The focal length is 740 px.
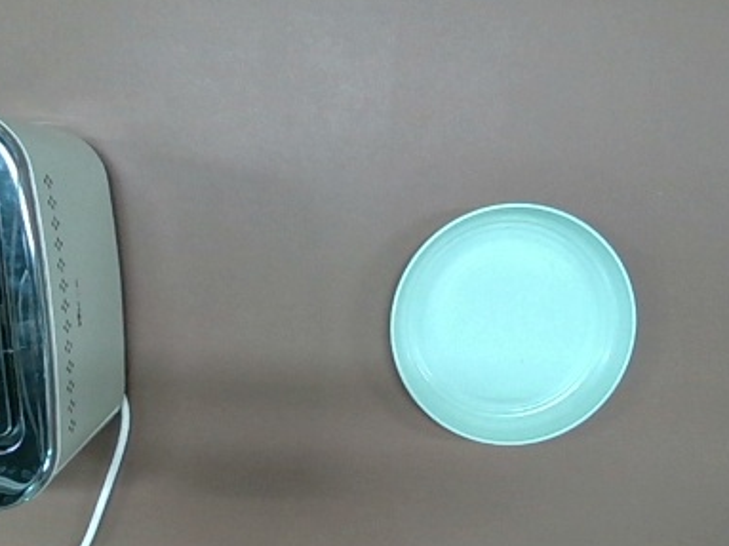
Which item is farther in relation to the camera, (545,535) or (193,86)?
(545,535)

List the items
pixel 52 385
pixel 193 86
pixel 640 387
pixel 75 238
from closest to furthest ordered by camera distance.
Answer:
1. pixel 52 385
2. pixel 75 238
3. pixel 193 86
4. pixel 640 387

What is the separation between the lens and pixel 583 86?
61.0 centimetres

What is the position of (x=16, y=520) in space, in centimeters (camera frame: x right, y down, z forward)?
(-30.6, 21.7, 62.0)

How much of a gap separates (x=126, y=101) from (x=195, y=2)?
0.314 feet

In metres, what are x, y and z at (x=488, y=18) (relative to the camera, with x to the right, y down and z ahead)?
(0.097, -0.203, 0.601)

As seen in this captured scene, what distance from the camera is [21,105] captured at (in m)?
0.59

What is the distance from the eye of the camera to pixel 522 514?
0.64m

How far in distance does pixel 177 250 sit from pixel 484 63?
29.1 centimetres

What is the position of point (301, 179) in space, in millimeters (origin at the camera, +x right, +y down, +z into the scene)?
(-52, -76, 605)

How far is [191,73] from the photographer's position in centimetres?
59.1

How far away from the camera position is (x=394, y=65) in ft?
1.97

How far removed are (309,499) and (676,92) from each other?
45.5 cm

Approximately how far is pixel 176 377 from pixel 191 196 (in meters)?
0.15

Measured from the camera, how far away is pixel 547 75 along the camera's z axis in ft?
1.99

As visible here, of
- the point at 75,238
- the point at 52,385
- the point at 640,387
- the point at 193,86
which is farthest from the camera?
the point at 640,387

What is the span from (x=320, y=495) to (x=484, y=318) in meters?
0.21

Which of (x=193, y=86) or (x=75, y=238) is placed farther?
(x=193, y=86)

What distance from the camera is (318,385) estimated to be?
24.52 inches

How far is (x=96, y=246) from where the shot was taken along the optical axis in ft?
1.73

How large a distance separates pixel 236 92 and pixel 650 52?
33.3cm

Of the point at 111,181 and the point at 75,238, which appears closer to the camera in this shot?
the point at 75,238

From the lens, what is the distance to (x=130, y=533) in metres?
0.63
